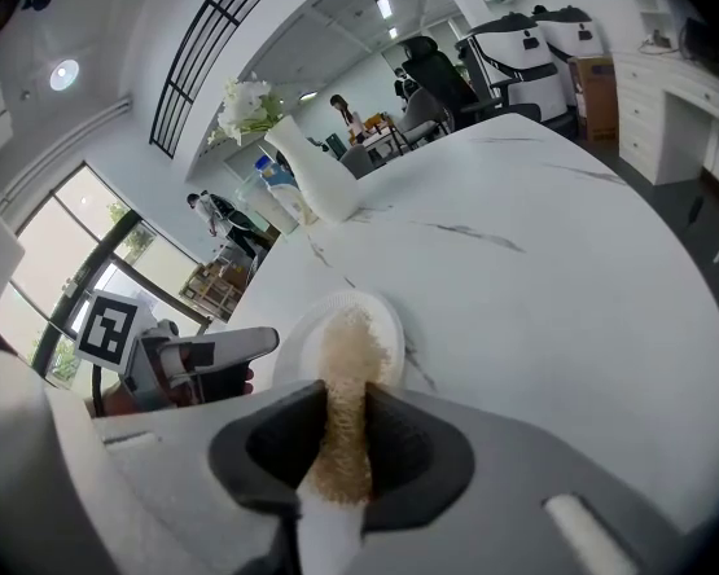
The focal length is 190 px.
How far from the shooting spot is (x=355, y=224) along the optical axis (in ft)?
1.064

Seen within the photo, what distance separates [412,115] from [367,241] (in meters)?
1.814

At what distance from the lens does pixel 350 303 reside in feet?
0.658

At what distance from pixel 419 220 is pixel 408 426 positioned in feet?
0.732

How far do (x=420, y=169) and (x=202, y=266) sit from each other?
314.9cm

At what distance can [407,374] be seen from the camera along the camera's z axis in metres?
0.135

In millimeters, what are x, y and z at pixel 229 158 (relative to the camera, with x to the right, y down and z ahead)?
(-3123, -3167, 3661)

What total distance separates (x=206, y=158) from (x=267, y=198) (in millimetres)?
5047

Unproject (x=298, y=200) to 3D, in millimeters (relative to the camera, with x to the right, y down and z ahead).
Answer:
(-142, -208, 425)

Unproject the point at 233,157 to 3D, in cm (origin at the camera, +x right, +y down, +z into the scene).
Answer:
(-306.1, -323.3, 372.5)

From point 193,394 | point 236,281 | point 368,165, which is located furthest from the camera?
point 236,281

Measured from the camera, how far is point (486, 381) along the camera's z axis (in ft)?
0.338

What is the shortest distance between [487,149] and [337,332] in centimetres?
35.1

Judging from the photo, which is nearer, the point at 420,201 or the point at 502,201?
the point at 502,201

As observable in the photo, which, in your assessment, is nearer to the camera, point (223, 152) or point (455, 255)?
point (455, 255)

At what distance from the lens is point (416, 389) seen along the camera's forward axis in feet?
0.408

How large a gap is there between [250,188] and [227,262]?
3.546m

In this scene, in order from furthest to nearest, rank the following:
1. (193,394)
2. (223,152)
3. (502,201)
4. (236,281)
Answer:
(223,152) → (236,281) → (502,201) → (193,394)

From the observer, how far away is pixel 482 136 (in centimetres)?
27.0

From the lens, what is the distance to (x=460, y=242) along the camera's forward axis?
17.7 cm

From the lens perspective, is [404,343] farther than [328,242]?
No

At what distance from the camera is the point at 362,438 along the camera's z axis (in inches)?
3.64

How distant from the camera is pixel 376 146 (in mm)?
2375
